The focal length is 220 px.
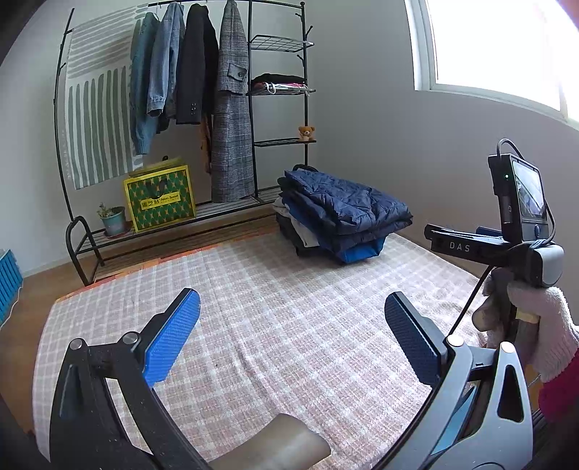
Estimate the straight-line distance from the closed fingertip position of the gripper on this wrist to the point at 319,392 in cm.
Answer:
23.7

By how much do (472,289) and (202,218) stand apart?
1.175 m

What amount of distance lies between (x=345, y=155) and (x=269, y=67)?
0.874 metres

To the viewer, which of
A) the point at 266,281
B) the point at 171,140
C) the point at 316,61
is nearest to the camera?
the point at 266,281

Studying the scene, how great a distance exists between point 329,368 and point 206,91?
3.400 ft

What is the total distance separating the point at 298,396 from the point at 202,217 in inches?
40.69

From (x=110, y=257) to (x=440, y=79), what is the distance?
2223mm

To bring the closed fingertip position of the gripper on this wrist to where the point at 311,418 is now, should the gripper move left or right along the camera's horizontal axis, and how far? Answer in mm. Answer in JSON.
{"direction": "right", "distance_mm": 31}

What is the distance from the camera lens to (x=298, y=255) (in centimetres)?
58.1

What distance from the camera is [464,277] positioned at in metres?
0.419

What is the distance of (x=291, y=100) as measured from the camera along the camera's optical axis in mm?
1475

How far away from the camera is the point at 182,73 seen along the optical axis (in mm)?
667

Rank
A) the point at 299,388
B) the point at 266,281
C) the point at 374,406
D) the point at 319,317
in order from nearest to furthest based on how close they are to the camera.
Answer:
1. the point at 374,406
2. the point at 299,388
3. the point at 319,317
4. the point at 266,281

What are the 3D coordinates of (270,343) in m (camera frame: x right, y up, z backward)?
(-0.030, -0.193, -0.341)

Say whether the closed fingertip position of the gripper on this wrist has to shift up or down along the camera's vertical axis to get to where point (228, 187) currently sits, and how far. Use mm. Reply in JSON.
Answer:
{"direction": "up", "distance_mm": 226}

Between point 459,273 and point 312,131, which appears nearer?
point 459,273

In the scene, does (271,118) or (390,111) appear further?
(271,118)

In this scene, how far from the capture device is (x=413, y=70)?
81.7 cm

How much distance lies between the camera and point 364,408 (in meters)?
0.215

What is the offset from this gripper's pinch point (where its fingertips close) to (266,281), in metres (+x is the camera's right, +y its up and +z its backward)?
(-0.050, -0.081, -0.362)

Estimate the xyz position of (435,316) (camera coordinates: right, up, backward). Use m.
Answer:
(0.280, -0.165, -0.332)

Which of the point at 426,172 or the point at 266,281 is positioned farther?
the point at 426,172

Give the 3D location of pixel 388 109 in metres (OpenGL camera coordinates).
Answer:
(0.583, 0.700, -1.064)

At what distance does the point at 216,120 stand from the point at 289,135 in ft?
2.714

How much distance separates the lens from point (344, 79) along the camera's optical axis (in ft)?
4.128

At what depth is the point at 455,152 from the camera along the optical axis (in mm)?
792

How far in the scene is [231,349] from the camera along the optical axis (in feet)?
1.083
